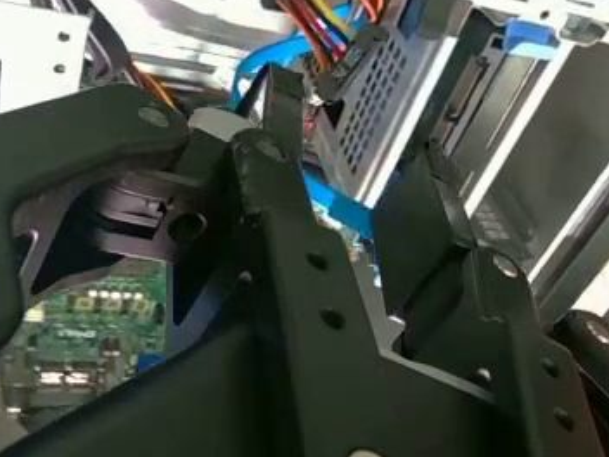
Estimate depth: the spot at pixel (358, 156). 0.285 m
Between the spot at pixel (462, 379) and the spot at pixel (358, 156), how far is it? 0.195 m
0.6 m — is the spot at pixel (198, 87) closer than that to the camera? yes
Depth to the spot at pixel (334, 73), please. 0.187 m
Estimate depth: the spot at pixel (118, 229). 0.107 m
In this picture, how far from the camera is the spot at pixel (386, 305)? 0.139 m
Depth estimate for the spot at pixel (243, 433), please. 0.074 m
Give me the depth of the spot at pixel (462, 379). 0.097 m
